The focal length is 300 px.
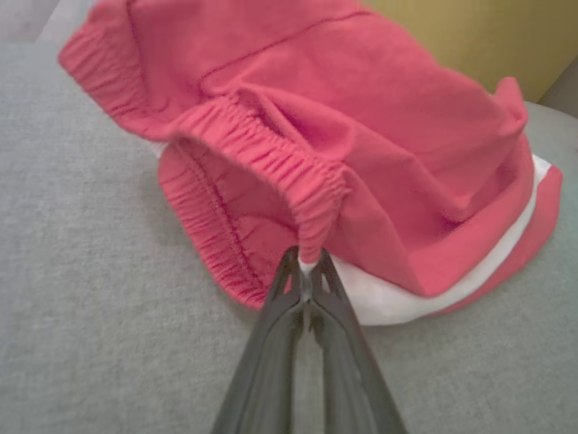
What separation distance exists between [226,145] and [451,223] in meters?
0.111

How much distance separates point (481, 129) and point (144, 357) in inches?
6.35

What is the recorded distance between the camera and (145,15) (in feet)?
0.326

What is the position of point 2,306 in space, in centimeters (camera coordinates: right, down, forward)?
(-10.4, 3.2, 10.6)

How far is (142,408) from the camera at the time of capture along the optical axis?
9.5 centimetres

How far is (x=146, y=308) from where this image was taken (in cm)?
11.5

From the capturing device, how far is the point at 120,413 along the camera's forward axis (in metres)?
0.093

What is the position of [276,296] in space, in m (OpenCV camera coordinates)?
(-0.003, 0.021, 0.078)

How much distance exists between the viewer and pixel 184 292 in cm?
12.1

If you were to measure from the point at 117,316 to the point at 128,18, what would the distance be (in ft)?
0.342

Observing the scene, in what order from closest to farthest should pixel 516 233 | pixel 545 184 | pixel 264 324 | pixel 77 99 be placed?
pixel 264 324 < pixel 516 233 < pixel 77 99 < pixel 545 184

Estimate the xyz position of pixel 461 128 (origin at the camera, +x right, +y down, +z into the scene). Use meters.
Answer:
(0.073, -0.038, 0.121)

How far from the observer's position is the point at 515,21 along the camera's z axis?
462 mm

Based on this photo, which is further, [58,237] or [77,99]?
[77,99]

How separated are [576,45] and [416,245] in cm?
72.4

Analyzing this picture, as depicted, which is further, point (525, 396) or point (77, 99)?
point (77, 99)

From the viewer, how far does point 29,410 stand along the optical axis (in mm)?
89

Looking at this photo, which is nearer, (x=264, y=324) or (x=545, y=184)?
(x=264, y=324)

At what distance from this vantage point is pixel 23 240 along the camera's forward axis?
0.402ft

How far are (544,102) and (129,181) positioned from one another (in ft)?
2.795

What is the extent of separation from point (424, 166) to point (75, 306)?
14.9cm

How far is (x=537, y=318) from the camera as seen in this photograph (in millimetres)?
149

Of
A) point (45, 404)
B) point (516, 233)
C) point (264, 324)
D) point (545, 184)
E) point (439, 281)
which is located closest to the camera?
point (264, 324)
